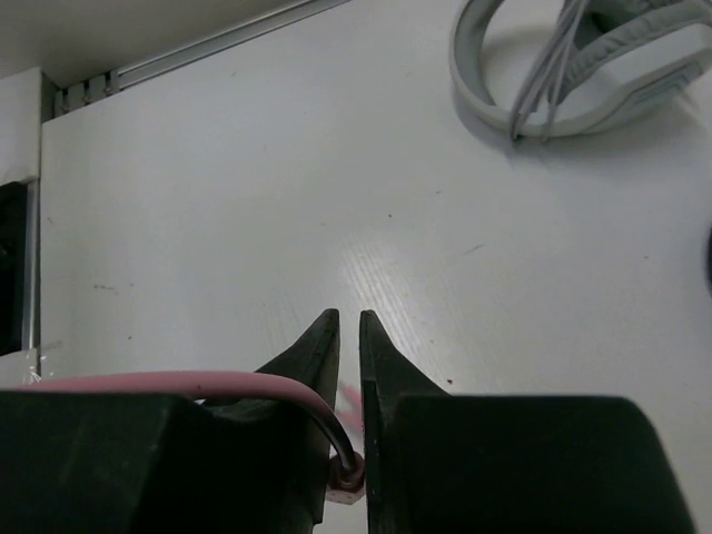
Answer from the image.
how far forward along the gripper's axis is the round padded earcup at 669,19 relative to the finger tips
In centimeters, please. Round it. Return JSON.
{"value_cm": 24}
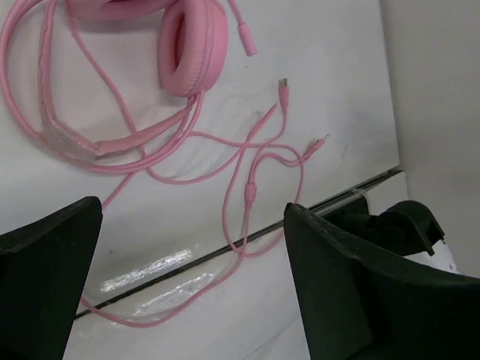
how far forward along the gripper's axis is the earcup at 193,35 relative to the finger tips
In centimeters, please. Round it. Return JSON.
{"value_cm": 20}
